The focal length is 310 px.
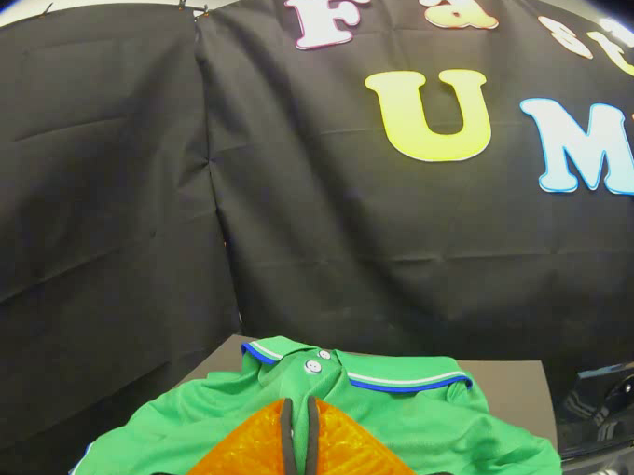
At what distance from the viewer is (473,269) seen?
73.7 cm

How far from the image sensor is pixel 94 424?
17.21 inches

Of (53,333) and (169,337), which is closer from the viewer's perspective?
(53,333)

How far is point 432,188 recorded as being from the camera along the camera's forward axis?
2.469ft

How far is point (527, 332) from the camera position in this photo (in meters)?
0.689

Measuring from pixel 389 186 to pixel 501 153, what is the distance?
33.3cm

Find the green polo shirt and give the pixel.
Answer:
(409, 419)

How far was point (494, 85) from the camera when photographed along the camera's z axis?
2.108 feet

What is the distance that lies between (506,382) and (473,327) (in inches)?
23.44

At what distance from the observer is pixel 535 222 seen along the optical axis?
0.658 meters

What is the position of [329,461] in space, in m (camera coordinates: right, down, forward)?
(0.005, 0.080, 0.072)

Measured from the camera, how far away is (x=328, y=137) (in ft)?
2.598

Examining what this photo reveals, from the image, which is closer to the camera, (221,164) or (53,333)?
(53,333)

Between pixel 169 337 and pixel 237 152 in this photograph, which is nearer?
pixel 169 337

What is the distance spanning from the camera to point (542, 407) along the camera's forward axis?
0.179m

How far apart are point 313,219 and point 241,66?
59.0 centimetres

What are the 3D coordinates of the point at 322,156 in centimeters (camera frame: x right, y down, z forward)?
(1.5, -25.6, 80.5)

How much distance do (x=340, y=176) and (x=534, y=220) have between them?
1.773ft

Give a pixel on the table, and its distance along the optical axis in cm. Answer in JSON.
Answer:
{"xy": [514, 389], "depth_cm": 21.5}
